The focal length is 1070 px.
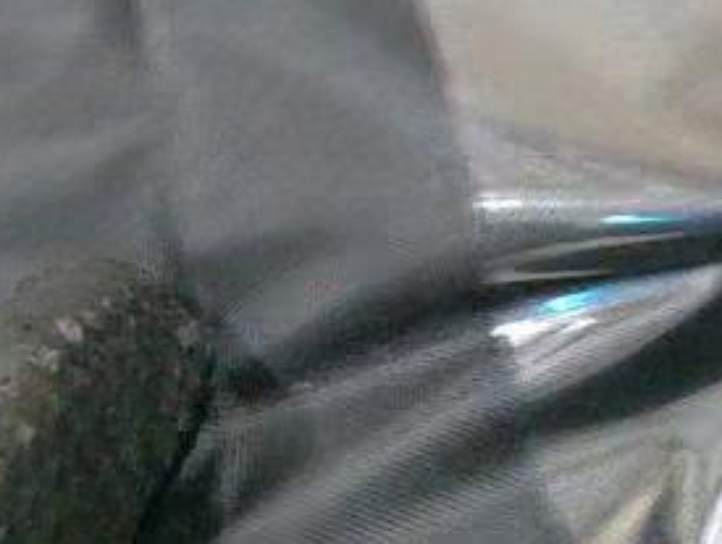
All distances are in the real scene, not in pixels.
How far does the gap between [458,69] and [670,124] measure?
0.024m

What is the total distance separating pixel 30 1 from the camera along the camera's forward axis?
12.6 centimetres

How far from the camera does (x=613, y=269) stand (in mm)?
103

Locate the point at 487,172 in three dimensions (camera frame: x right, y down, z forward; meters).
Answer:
(0.013, -0.010, 0.107)

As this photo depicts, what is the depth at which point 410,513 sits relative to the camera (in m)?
0.092

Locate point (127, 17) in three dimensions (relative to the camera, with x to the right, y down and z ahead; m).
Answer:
(-0.027, -0.030, 0.124)

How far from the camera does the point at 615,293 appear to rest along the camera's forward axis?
0.103m

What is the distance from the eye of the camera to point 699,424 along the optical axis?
100 mm

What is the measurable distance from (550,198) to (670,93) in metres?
0.022

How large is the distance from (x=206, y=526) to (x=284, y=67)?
52 mm

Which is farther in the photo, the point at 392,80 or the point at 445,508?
the point at 392,80

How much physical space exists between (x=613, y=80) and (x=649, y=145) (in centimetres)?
1.0

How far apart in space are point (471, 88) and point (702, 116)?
2.5cm

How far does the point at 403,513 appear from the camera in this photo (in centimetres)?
9.3

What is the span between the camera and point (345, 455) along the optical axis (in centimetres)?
9.6

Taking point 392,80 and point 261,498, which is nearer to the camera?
point 261,498

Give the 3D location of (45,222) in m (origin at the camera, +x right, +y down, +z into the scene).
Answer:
(-0.032, -0.005, 0.112)

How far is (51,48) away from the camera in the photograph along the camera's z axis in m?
0.121

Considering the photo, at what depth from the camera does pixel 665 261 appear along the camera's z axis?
0.104 meters

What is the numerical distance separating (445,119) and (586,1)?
0.025m
